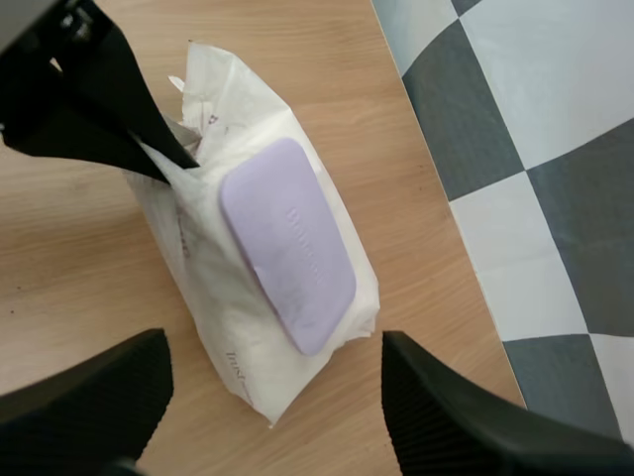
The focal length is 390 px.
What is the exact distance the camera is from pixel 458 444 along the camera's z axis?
0.067 meters

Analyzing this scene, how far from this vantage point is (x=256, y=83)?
22.0 centimetres

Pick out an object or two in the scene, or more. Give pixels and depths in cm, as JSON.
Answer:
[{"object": "flat lilac rounded-rectangle plastic lid", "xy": [287, 244], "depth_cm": 19.8}]

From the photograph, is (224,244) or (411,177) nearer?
(224,244)

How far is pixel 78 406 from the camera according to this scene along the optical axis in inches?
2.89

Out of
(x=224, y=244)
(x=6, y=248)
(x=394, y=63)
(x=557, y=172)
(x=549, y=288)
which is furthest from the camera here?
(x=394, y=63)

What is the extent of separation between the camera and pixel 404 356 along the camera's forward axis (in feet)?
0.313

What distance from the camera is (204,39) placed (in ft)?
1.054

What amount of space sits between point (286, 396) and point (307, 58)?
0.303 m

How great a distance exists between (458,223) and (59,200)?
0.355 meters

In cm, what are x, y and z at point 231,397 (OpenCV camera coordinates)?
(-6.2, 10.9, 26.8)

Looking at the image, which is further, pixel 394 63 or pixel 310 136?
pixel 394 63

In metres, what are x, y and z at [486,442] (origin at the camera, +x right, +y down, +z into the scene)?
(0.026, 0.031, 0.058)

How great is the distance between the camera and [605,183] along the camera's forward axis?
0.966 feet

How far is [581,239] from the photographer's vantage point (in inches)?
12.59

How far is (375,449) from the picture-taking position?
12.12 inches

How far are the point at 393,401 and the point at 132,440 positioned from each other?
0.067 meters

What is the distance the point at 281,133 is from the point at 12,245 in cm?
17.8
